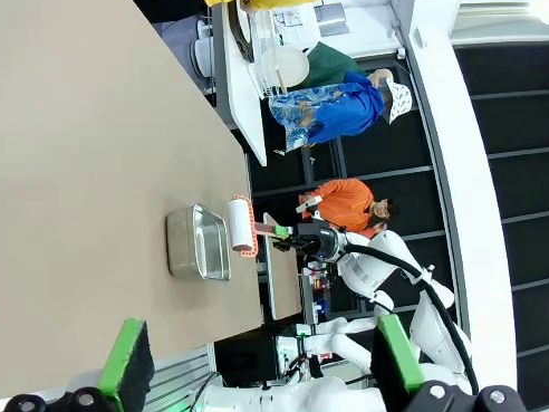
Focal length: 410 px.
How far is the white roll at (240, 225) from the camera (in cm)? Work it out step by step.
Real size ≈ 10.7 cm
Endpoints: (238, 199), (242, 250)
Size in the image = √((242 − 238)² + (250 − 199)²) = 51 px
Distance = focal length × real size / size in the image = 410 × 10.7 / 51 = 86.0 cm
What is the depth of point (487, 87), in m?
4.64
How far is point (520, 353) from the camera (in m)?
3.92
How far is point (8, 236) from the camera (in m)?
0.31
